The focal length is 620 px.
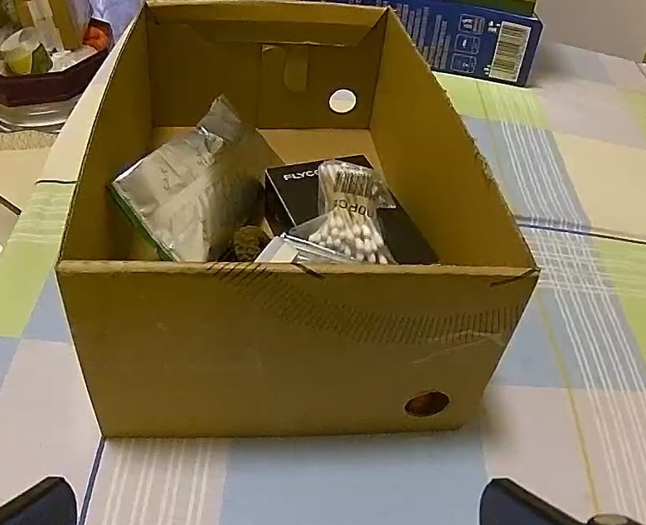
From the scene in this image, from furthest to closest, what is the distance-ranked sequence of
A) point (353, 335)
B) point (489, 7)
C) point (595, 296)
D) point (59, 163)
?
point (489, 7)
point (59, 163)
point (595, 296)
point (353, 335)

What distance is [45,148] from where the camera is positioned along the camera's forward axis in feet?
3.267

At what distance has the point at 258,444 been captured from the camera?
333mm

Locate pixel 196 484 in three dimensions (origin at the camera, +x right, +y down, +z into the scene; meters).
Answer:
(-0.067, 0.117, 0.309)

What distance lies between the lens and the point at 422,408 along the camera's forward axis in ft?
1.088

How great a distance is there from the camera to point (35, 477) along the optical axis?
29.8 cm

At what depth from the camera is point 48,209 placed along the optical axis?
0.468 meters

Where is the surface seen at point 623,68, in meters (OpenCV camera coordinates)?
(0.460, -0.306, 0.841)

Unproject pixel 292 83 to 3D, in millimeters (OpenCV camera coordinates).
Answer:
(-26, -163, 545)

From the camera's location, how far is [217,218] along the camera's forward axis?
39.8 centimetres

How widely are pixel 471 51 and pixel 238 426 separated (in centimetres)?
54.9

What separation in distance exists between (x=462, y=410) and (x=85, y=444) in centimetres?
21.5

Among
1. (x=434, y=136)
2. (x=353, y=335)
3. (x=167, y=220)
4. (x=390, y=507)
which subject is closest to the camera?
(x=353, y=335)

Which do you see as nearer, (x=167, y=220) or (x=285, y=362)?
(x=285, y=362)

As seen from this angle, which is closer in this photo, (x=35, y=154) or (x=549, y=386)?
(x=549, y=386)

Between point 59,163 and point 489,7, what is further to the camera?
point 489,7

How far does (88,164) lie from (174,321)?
10.4 centimetres

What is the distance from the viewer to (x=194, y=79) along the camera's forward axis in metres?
0.533

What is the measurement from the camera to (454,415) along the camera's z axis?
34.1 centimetres

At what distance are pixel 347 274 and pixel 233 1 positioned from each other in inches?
13.17

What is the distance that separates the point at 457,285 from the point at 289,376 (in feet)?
0.304

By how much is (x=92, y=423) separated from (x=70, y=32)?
105.4cm

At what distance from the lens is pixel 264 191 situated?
17.97 inches
